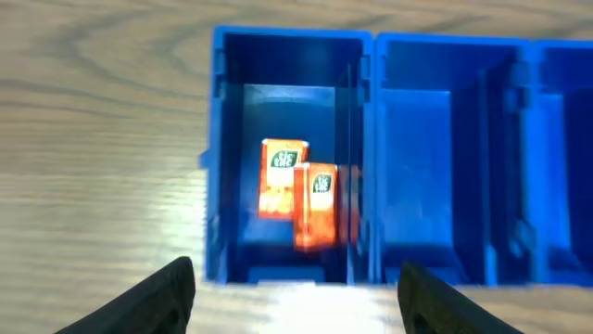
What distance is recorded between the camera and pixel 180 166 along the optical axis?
254 mm

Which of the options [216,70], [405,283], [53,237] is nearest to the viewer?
[405,283]

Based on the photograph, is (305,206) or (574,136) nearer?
(305,206)

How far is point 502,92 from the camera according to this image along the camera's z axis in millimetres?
199

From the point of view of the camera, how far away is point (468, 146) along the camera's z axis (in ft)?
0.777

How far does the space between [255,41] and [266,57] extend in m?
0.023

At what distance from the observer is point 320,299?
0.249 metres

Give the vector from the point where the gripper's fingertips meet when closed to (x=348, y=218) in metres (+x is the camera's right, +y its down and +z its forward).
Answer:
(0.039, -0.002, 0.106)

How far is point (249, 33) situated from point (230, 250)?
0.145 meters

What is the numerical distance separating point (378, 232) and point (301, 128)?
0.117 meters

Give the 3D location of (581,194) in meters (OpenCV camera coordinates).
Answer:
(0.236, 0.021, 0.241)

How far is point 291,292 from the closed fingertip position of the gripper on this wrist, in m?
0.167

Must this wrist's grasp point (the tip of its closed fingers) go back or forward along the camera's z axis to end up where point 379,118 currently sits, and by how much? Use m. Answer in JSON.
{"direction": "forward", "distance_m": 0.082}

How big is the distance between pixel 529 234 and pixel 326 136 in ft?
0.502

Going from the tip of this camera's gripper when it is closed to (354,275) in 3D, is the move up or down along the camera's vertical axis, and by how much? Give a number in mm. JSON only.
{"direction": "down", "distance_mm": 32}

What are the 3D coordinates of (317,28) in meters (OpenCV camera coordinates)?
(0.025, -0.125, 0.268)

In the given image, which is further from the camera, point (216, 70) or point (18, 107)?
point (18, 107)

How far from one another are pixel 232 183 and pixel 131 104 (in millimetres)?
124

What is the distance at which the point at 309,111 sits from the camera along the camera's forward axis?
259 mm

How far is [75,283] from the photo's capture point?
0.797ft

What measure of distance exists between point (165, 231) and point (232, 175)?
0.087 meters

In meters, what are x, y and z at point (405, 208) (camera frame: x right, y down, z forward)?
(0.099, 0.035, 0.257)

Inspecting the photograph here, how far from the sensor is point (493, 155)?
208mm

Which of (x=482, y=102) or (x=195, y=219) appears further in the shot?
(x=195, y=219)

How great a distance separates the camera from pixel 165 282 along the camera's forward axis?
3.21 inches

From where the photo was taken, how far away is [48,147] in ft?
0.823

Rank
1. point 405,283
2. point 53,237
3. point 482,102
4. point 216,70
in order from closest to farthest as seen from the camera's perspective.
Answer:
point 405,283 → point 216,70 → point 482,102 → point 53,237
